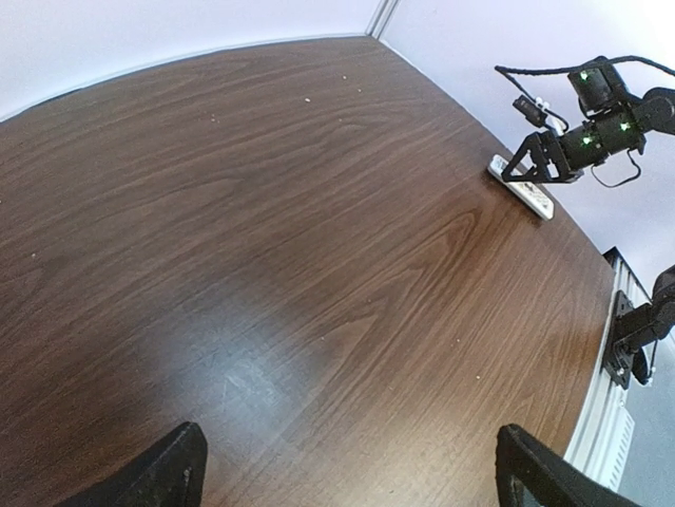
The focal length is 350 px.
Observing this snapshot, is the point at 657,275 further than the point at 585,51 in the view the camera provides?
Yes

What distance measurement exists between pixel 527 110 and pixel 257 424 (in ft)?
1.697

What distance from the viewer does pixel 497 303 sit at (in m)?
0.380

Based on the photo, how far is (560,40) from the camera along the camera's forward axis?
481 mm

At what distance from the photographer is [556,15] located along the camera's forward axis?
1.507 feet

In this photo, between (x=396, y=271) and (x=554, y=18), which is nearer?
(x=396, y=271)

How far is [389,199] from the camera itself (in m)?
0.398

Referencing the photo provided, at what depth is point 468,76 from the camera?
2.110 feet

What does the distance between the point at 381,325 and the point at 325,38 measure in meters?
0.553

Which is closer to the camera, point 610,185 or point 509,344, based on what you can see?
point 509,344

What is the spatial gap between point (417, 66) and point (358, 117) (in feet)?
1.226

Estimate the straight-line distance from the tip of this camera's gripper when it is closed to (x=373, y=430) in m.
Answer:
0.185

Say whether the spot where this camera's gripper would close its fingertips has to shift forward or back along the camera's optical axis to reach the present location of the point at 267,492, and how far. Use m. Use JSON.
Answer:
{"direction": "forward", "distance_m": 0.116}

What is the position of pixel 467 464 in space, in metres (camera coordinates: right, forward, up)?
(0.107, 0.269, -0.177)

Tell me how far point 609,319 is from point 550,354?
20.3cm

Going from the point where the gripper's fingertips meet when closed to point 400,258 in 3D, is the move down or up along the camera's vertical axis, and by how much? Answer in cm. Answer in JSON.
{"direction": "up", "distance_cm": 5.9}

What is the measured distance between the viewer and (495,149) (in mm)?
575

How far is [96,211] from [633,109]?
60.1 cm

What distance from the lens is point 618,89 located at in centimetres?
31.7

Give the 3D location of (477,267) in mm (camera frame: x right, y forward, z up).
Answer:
(152, 396, -4)

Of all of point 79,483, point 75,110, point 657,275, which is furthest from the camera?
point 657,275

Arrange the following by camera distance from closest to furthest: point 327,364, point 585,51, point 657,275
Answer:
point 327,364 → point 585,51 → point 657,275

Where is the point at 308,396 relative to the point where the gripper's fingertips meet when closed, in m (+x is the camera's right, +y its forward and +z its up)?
(-0.030, 0.164, -0.047)

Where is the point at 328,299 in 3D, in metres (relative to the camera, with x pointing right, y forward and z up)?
(-0.016, 0.305, -0.030)

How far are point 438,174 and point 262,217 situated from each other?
0.842ft

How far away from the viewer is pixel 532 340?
373mm

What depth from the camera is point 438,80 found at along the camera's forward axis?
2.274 ft
